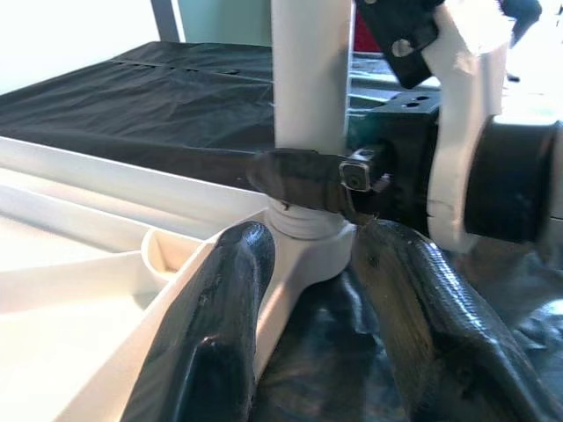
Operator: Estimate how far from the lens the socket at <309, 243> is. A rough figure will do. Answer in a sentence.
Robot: From the viewpoint of this photo, the socket at <309, 243> is 198 millimetres away.
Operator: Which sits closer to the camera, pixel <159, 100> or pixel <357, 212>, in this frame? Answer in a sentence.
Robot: Comparing how far pixel <159, 100> and pixel <357, 212> are from the camera, the nearer is pixel <357, 212>.
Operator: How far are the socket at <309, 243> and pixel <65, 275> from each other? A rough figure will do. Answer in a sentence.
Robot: The Euclidean distance from the socket at <309, 243> to pixel <65, 275> measures 138 millimetres.
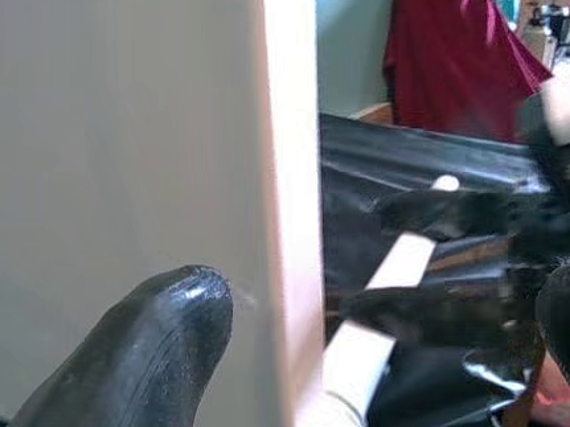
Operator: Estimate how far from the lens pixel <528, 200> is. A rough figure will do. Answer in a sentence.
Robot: From the viewpoint of this photo, pixel <528, 200> is 246 millimetres away.
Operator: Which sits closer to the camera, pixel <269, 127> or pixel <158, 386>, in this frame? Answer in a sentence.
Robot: Comparing how far pixel <269, 127> and pixel <158, 386> are from the camera, the nearer is pixel <158, 386>.
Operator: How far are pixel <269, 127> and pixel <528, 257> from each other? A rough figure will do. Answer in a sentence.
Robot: The Euclidean distance from pixel <269, 127> to pixel <528, 257> measures 129 millimetres.
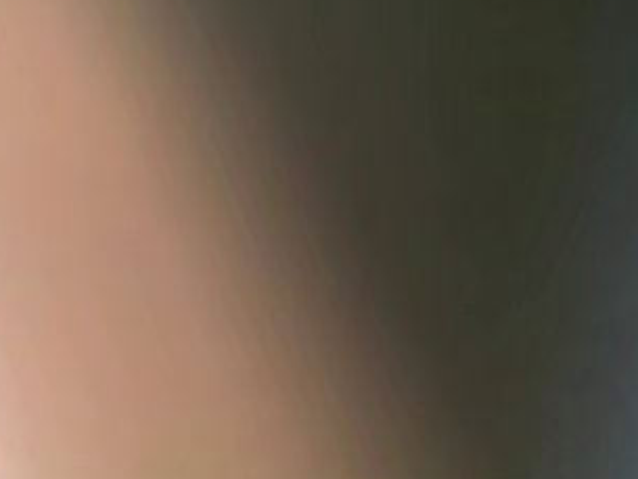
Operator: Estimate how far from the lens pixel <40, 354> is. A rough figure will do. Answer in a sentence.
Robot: From the viewpoint of this photo, pixel <40, 354> is 59 millimetres away.
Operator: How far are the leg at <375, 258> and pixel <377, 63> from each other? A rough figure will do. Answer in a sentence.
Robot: The Euclidean distance from the leg at <375, 258> to pixel <377, 63> measures 12 millimetres.
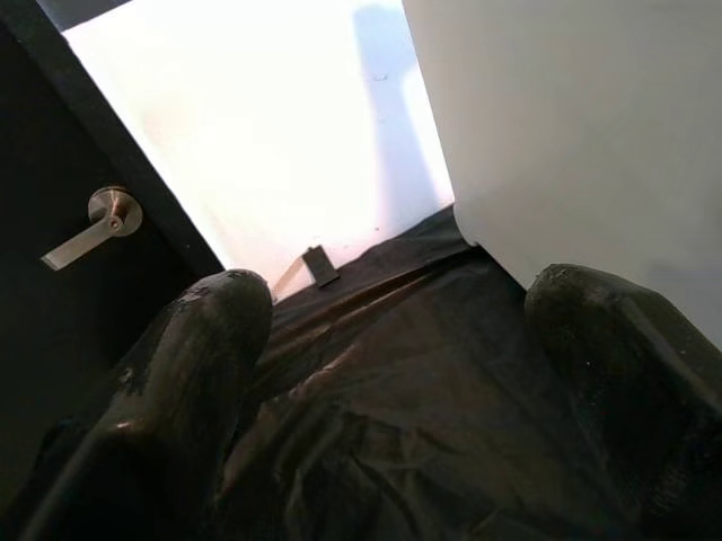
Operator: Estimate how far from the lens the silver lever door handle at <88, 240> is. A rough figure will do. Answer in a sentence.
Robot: From the viewpoint of this photo, the silver lever door handle at <88, 240> is 572 millimetres away.
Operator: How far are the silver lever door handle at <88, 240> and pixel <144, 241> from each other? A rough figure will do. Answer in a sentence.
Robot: The Euclidean distance from the silver lever door handle at <88, 240> to pixel <144, 241> measures 65 millimetres.
